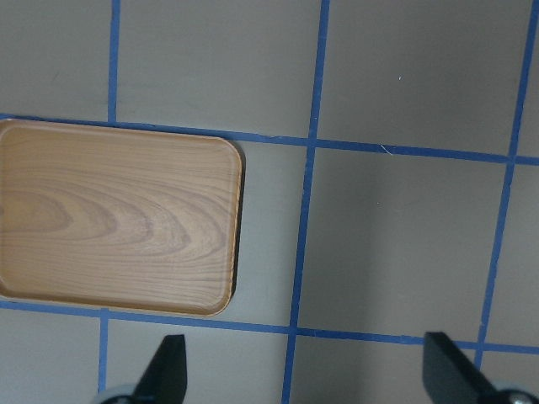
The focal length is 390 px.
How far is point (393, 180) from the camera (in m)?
0.477
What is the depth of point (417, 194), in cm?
47.9
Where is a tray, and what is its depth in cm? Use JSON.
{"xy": [119, 218], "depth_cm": 48.6}
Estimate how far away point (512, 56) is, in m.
0.457
